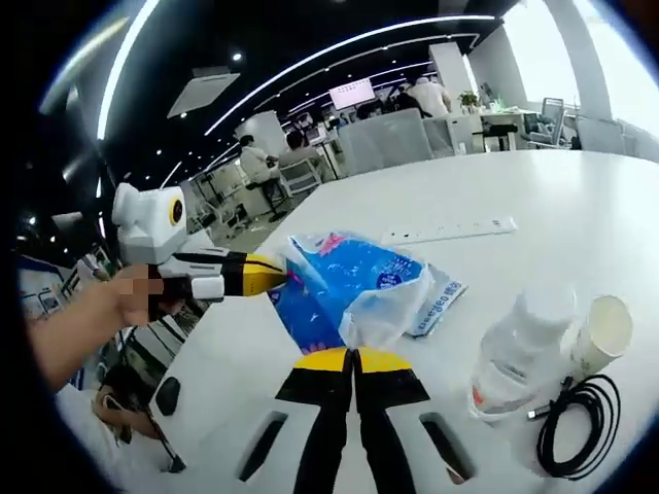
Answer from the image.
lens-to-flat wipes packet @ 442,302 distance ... 0.268 meters.
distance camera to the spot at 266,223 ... 3.521 meters.
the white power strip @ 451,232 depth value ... 0.413 meters.
